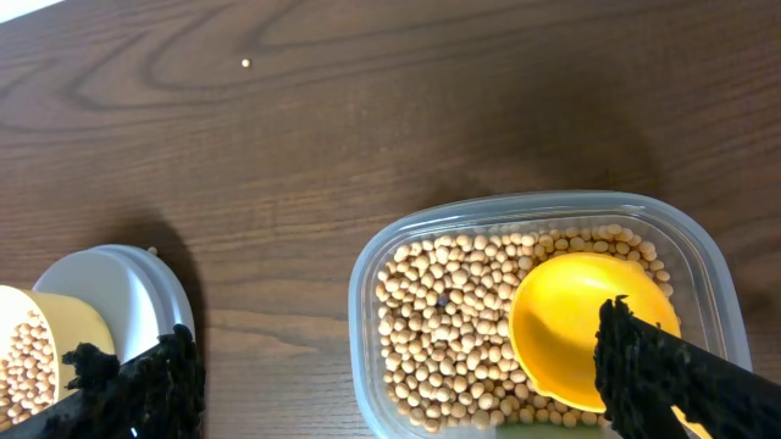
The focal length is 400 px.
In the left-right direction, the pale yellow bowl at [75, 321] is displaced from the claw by 0.196 meters left.
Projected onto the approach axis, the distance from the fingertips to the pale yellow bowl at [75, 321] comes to 0.123 meters.
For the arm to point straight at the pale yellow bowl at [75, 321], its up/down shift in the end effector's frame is 0.090 meters down.
